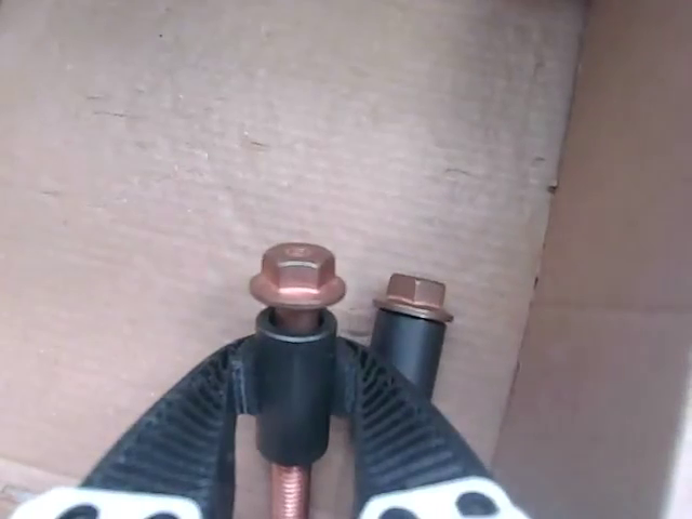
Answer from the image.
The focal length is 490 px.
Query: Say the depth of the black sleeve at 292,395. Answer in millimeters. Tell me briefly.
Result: Close to 110mm.
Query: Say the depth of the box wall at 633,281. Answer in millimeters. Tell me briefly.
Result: Close to 91mm.
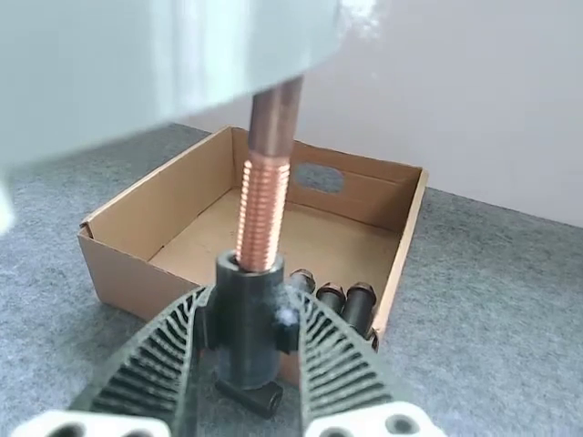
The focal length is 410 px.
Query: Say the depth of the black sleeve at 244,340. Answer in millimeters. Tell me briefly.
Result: Close to 109mm.
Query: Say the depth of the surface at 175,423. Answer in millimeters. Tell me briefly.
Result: Close to 76mm.
